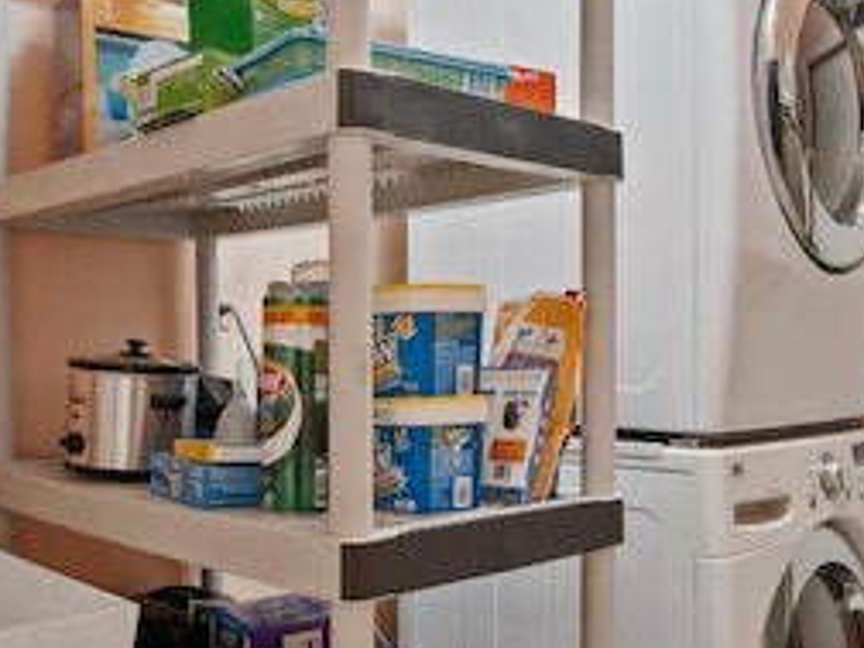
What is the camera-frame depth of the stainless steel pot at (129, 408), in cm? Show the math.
Edges: (66, 408), (193, 408)
Real size parallel to the image plane: about 17.8 cm
Apparent size = 193 - 66 = 127 px
Focal length: about 1020 px
Depth = focal length * real size / apparent size = 1020 * 17.8 / 127 = 143.0 cm
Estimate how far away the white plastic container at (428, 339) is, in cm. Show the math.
Edges: (428, 283), (428, 396)
Real size parallel to the image plane: about 12.6 cm
Apparent size = 396 - 283 = 113 px
Depth = focal length * real size / apparent size = 1020 * 12.6 / 113 = 113.7 cm
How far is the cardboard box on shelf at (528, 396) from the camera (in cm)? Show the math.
Edges: (538, 292), (525, 502)
Real size parallel to the image plane: about 25.7 cm
Apparent size = sqrt((538 - 525)^2 + (502 - 292)^2) = 210 px
Depth = focal length * real size / apparent size = 1020 * 25.7 / 210 = 124.8 cm
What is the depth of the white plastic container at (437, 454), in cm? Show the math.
Edges: (430, 396), (430, 514)
Real size parallel to the image plane: about 12.8 cm
Apparent size = 514 - 396 = 118 px
Depth = focal length * real size / apparent size = 1020 * 12.8 / 118 = 110.6 cm
